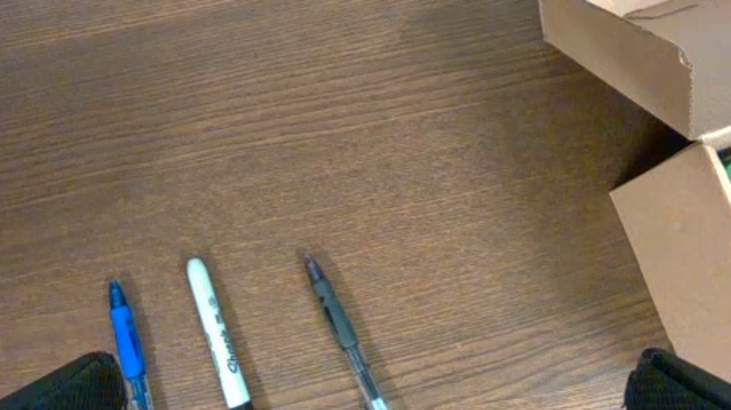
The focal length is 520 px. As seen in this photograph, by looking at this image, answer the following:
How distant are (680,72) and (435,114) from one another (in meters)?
0.144

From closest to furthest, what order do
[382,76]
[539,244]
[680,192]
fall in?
[680,192], [539,244], [382,76]

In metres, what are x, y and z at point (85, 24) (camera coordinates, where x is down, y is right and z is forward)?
(-0.121, -0.188, 0.353)

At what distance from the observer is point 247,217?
0.317 metres

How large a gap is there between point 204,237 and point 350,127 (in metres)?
0.110

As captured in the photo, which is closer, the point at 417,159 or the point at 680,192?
the point at 680,192

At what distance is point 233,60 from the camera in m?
0.336

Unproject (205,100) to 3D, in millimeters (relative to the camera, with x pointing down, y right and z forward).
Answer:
(-67, -101, 333)

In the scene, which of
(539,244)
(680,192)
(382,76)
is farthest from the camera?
(382,76)

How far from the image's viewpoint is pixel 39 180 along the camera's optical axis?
1.101 feet

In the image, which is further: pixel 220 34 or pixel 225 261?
pixel 220 34

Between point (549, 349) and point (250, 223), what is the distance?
0.611 feet

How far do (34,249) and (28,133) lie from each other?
3.01 inches

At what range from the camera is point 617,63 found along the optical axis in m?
0.234

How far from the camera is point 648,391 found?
0.088m

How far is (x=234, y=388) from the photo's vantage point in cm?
28.9

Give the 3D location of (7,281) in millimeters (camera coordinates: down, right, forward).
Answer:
(47, -219, 326)

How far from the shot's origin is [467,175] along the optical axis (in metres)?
0.307

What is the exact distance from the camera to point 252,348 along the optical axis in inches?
11.92

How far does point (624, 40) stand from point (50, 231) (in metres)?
0.339

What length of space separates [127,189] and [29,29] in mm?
139

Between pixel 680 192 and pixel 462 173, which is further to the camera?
pixel 462 173

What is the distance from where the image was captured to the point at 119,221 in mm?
325
